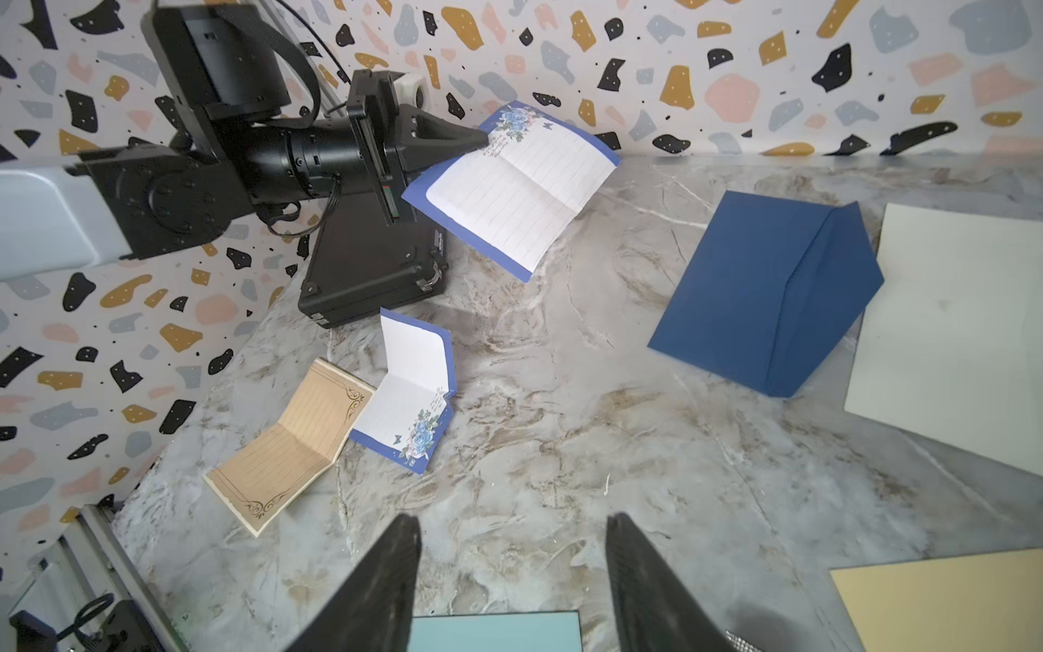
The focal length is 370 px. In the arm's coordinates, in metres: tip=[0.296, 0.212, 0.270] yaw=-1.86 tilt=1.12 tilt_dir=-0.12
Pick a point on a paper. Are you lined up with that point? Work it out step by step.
Paper: pixel (947, 374)
Going straight down, the gripper lands at: (621, 583)
Error right in the picture ≈ 0.270 m
Error up in the picture ≈ 0.124 m
Picture right, in the arm's axes = (cos(yaw), sin(yaw)) = (cos(-1.86), sin(-1.86)) = (-0.285, -0.958)
Picture up, in the arm's axes = (-sin(yaw), cos(yaw)) = (0.958, -0.285)
Move = error right × picture right + error up × picture up = 0.270 × (-0.285, -0.958) + 0.124 × (0.958, -0.285) = (0.042, -0.294) m
Goal = tip + move = (0.296, 0.212) + (0.042, -0.294) = (0.338, -0.082) m
Length of the move = √(0.042² + (-0.294)²) = 0.297 m
Lined up (within 0.02 m)? 0.297 ≥ 0.02, so no
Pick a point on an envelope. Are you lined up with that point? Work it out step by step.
Envelope: pixel (780, 281)
Going straight down, the gripper lands at: (621, 583)
Error right in the picture ≈ 0.195 m
Error up in the picture ≈ 0.232 m
Picture right, in the arm's axes = (cos(yaw), sin(yaw)) = (cos(-1.86), sin(-1.86)) = (-0.285, -0.958)
Picture up, in the arm's axes = (-sin(yaw), cos(yaw)) = (0.958, -0.285)
Move = error right × picture right + error up × picture up = 0.195 × (-0.285, -0.958) + 0.232 × (0.958, -0.285) = (0.167, -0.253) m
Goal = tip + move = (0.296, 0.212) + (0.167, -0.253) = (0.463, -0.041) m
Length of the move = √(0.167² + (-0.253)²) = 0.303 m
Lined up (within 0.02 m)? 0.303 ≥ 0.02, so no
